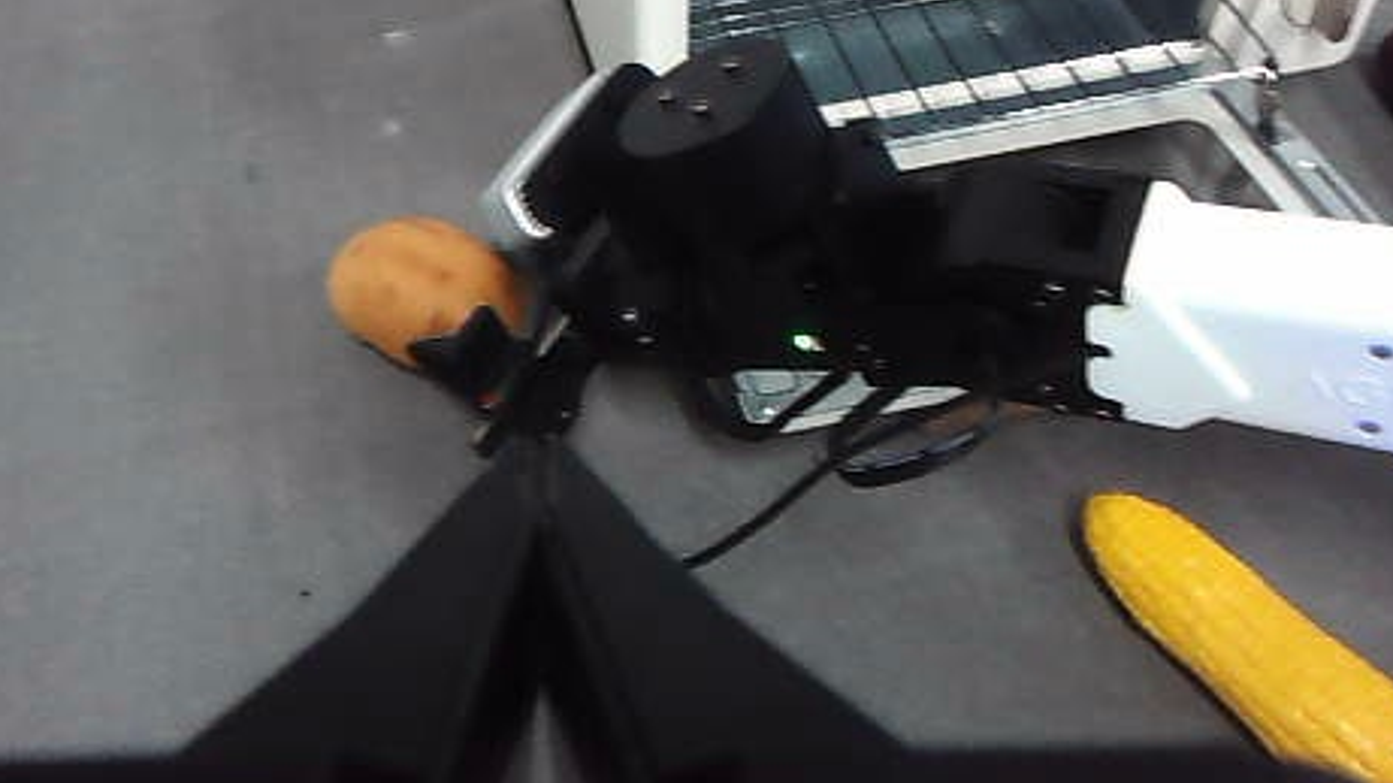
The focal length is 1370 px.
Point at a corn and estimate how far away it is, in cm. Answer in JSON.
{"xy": [1288, 678], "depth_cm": 46.2}
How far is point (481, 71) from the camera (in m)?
0.76
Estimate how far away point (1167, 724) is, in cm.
49.2
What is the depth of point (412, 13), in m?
0.79
